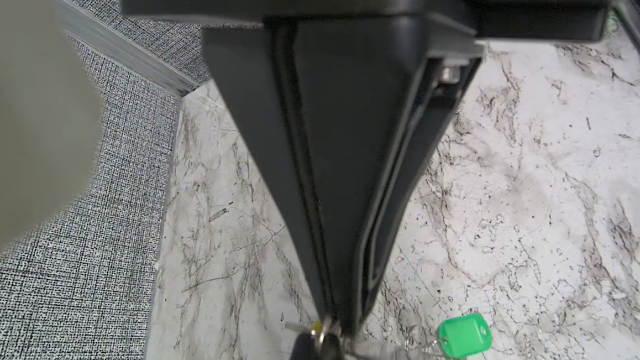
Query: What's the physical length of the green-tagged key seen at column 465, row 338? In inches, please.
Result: roughly 1.8 inches
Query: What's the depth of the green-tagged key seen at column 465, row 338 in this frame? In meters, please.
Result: roughly 0.325 meters
